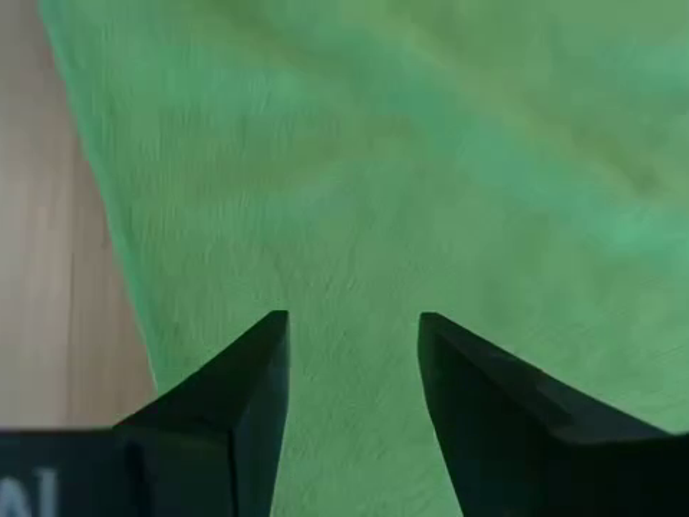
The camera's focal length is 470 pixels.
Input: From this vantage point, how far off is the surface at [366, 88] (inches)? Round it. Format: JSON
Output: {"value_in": 7}
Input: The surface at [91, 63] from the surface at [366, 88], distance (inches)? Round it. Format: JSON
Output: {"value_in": 4}
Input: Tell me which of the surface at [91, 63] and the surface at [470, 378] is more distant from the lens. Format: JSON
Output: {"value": "surface at [91, 63]"}
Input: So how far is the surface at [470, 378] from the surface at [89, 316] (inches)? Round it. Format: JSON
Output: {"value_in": 4}
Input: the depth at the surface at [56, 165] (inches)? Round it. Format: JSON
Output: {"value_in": 5}
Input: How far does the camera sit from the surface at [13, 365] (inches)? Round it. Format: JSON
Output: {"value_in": 5}
